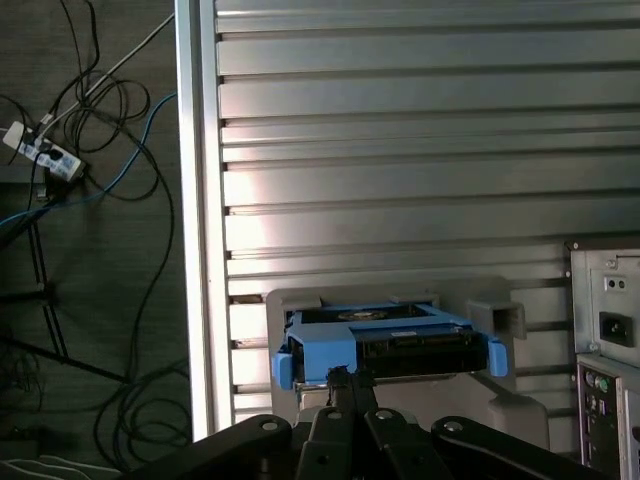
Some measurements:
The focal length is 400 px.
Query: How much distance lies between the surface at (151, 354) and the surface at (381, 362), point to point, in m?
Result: ~1.117 m
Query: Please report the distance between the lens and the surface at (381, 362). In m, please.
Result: ~0.199 m
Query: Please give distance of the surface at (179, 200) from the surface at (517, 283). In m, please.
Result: ~1.014 m
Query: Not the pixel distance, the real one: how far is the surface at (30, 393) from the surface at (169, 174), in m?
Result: ~0.752 m
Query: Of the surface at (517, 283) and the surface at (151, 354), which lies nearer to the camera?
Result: the surface at (517, 283)
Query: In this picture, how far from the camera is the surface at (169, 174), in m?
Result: ~1.166 m
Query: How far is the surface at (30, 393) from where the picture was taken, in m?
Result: ~1.135 m
